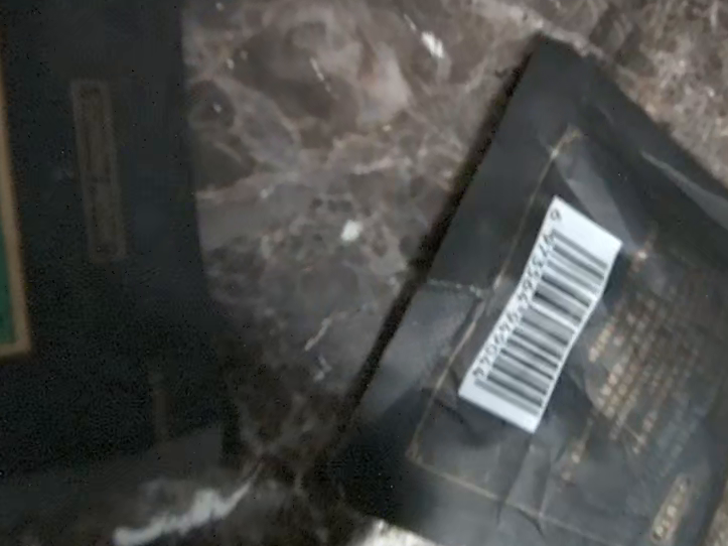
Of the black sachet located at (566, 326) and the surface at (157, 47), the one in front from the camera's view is the surface at (157, 47).
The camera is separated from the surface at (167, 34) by 9 cm.
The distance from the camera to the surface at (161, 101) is 9 cm.
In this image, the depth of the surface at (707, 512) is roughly 14 cm.
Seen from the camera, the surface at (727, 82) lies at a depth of 12 cm.
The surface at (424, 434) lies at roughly 11 cm from the camera.
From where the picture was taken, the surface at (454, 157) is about 11 cm away.
